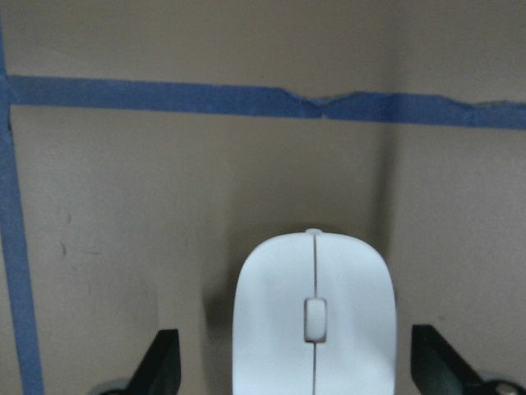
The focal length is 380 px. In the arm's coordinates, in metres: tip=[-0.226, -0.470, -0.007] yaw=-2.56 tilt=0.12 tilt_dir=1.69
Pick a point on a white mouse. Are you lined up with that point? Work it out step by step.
White mouse: at (315, 329)
Where the gripper would land: (293, 337)
Gap right in the image ≈ 0.006 m
Gap up in the image ≈ 0.019 m
Image right, in the arm's axes = (cos(yaw), sin(yaw)) = (cos(-2.56), sin(-2.56)) = (-0.836, -0.549)
Image up, in the arm's axes = (-sin(yaw), cos(yaw)) = (0.549, -0.836)
Move = gap right * image right + gap up * image up = 0.006 * (-0.836, -0.549) + 0.019 * (0.549, -0.836) = (0.005, -0.019) m
New position = tip + move = (-0.226, -0.470) + (0.005, -0.019) = (-0.221, -0.489) m
Length of the move = sqrt(0.005^2 + (-0.019)^2) = 0.01965 m
Lined up (within 0.02 m)? 0.01965 < 0.02, so yes
